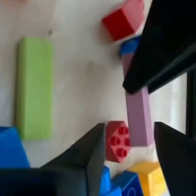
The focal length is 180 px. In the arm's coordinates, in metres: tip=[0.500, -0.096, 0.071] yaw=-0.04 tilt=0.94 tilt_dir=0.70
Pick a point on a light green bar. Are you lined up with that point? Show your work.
Light green bar: pixel (34, 86)
Going straight down, the gripper lands at: (65, 131)
Offset right in the picture ≈ -0.037 m
Offset up in the picture ≈ 0.031 m
Picture right, in the arm's axes = (cos(yaw), sin(yaw)) = (cos(-0.04), sin(-0.04)) = (0.999, -0.040)
Picture up, in the arm's axes = (-sin(yaw), cos(yaw)) = (0.040, 0.999)
Move = offset right · picture right + offset up · picture up = -0.037 · (0.999, -0.040) + 0.031 · (0.040, 0.999) = (-0.036, 0.032) m
Target = tip + move = (0.500, -0.096) + (-0.036, 0.032) = (0.464, -0.064) m
Length of the move = √((-0.036)² + 0.032²) = 0.048 m
Lined up (within 0.02 m)? 0.048 ≥ 0.02, so no
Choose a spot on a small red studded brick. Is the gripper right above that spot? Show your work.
Small red studded brick: pixel (117, 142)
Going straight down, the gripper lands at: (65, 131)
Offset right in the picture ≈ 0.051 m
Offset up in the picture ≈ -0.010 m
Picture right, in the arm's axes = (cos(yaw), sin(yaw)) = (cos(-0.04), sin(-0.04)) = (0.999, -0.040)
Picture up, in the arm's axes = (-sin(yaw), cos(yaw)) = (0.040, 0.999)
Move = offset right · picture right + offset up · picture up = 0.051 · (0.999, -0.040) + (-0.010) · (0.040, 0.999) = (0.051, -0.012) m
Target = tip + move = (0.500, -0.096) + (0.051, -0.012) = (0.551, -0.108) m
Length of the move = √(0.051² + (-0.012)²) = 0.052 m
Lined up (within 0.02 m)? 0.052 ≥ 0.02, so no
